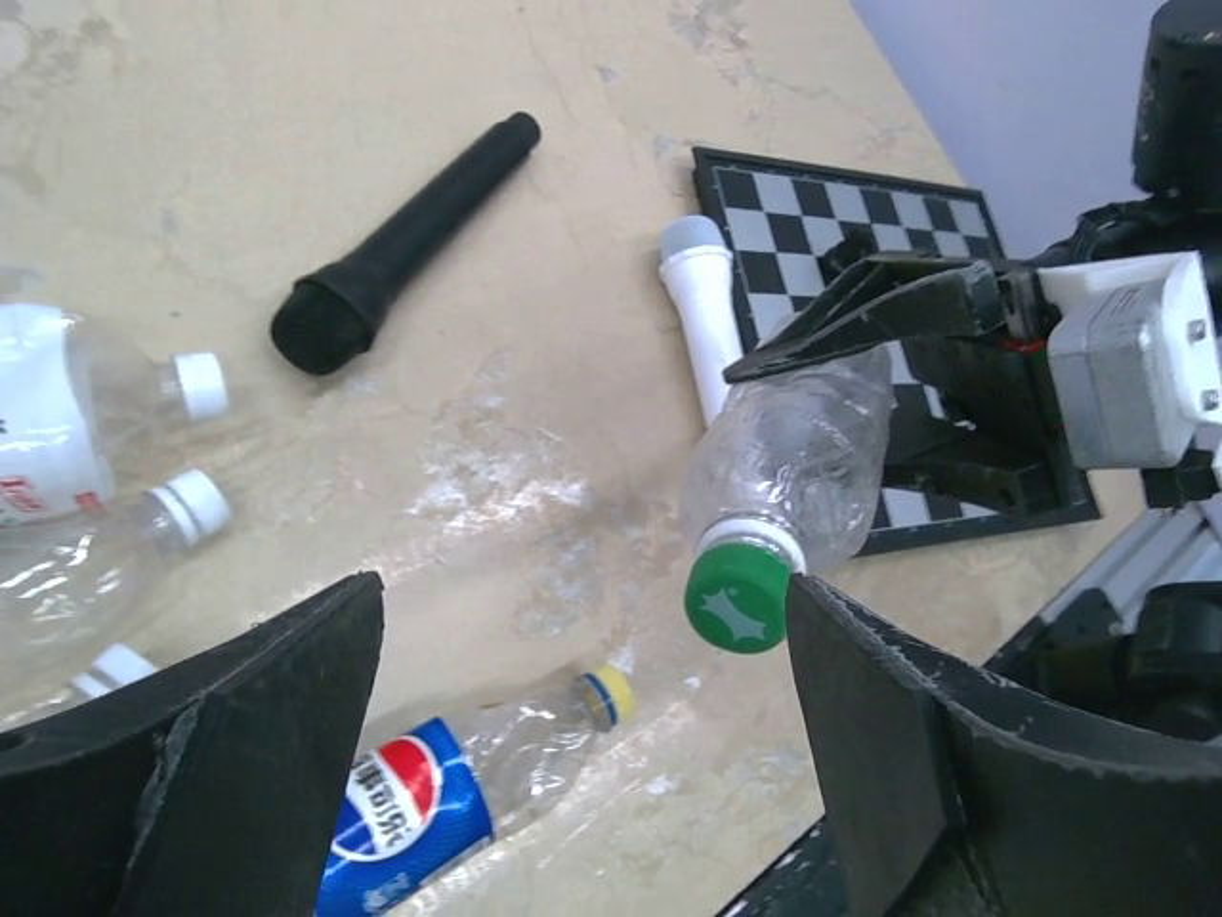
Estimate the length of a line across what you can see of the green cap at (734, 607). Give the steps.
True size ≈ 2.9 cm
Opposite edges: (731, 649), (741, 543)
Apparent size = √((741 − 731)² + (649 − 543)²) = 106 px
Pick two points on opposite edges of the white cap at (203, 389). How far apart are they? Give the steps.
True size ≈ 2.9 cm
Opposite edges: (195, 353), (210, 416)
Apparent size = √((210 − 195)² + (416 − 353)²) = 65 px
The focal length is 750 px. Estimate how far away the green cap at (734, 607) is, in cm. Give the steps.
Distance = focal length × true size / apparent size = 750 × 2.9 / 106 = 20.5 cm
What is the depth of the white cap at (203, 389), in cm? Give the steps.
Distance = focal length × true size / apparent size = 750 × 2.9 / 65 = 33.5 cm
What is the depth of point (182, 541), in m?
0.33
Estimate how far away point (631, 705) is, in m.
0.38
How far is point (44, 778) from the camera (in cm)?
6.0
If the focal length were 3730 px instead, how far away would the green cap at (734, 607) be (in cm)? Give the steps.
Distance = focal length × true size / apparent size = 3730 × 2.9 / 106 = 102.0 cm
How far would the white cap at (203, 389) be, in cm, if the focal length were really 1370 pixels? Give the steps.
Distance = focal length × true size / apparent size = 1370 × 2.9 / 65 = 61.1 cm
